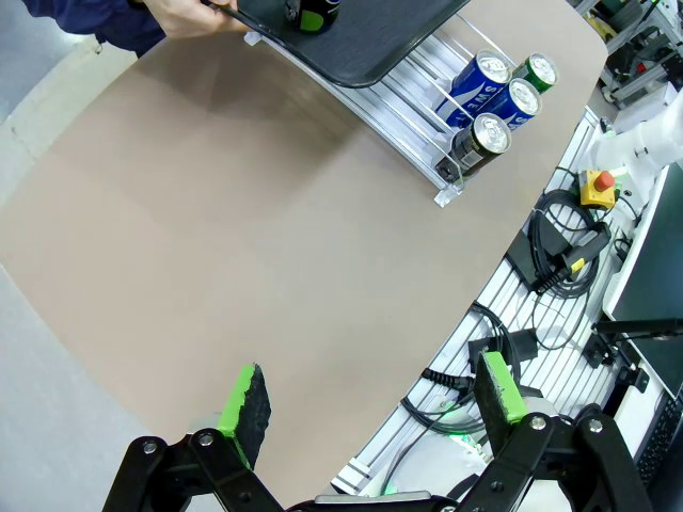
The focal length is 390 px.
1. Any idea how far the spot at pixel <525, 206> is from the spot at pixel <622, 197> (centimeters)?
41.8 centimeters
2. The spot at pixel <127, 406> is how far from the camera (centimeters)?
40.7 centimeters
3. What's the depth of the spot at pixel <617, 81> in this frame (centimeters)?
179.2 centimeters
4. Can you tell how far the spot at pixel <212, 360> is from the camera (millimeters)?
437 millimeters
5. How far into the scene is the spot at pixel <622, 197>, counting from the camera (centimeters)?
73.1 centimeters
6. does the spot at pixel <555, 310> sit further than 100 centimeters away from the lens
no
